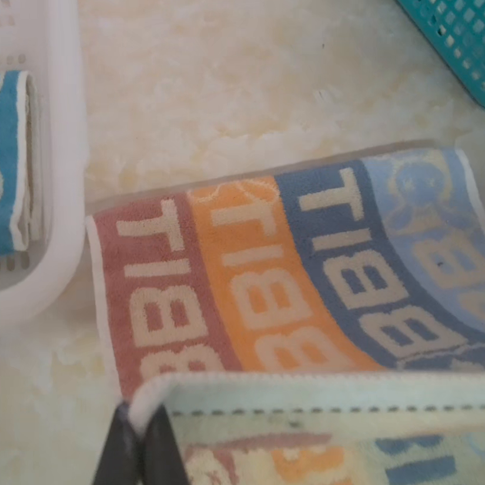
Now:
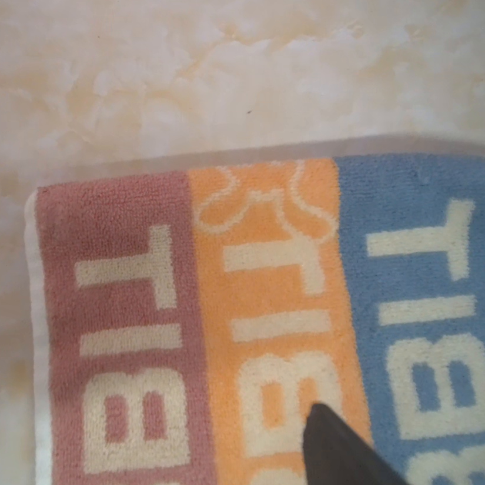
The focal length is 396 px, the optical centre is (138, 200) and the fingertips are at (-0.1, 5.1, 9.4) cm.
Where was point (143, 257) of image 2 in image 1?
[159, 219]
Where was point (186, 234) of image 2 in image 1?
[185, 203]
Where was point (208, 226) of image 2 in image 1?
[198, 198]
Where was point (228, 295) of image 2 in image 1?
[216, 240]
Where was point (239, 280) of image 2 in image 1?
[222, 230]
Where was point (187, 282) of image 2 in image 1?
[189, 233]
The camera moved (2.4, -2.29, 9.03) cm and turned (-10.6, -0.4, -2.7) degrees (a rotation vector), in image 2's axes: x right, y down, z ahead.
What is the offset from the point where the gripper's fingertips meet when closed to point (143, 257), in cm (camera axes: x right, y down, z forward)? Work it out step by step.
Same point in image 1: (159, 219)
Lens distortion: small, but non-square pixels can throw off triangulation
Depth by eye ≈ 17.1 cm
Right of the camera ≈ 0.2 cm
Down from the camera ≈ 2.3 cm
From the fingertips = (right, down, depth) − fingertips = (0.2, 2.3, 17.1) − (-0.1, 5.1, 9.4) = (0.3, -2.8, 7.7) cm
Between the fingers? no
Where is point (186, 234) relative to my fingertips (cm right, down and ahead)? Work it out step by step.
Same point in image 1: (185, 203)
Lens distortion: small, but non-square pixels can throw off triangulation
Depth by eye ≈ 17.0 cm
Right of the camera = (x − centre x) × depth / focal length = (186 − 138) × 17.0 / 396 = 2.1 cm
Down from the camera = (y − centre y) × depth / focal length = (234 − 200) × 17.0 / 396 = 1.5 cm
From the fingertips = (right, down, depth) − fingertips = (2.1, 1.5, 17.0) − (-0.1, 5.1, 9.4) = (2.2, -3.6, 7.6) cm
Between the fingers? no
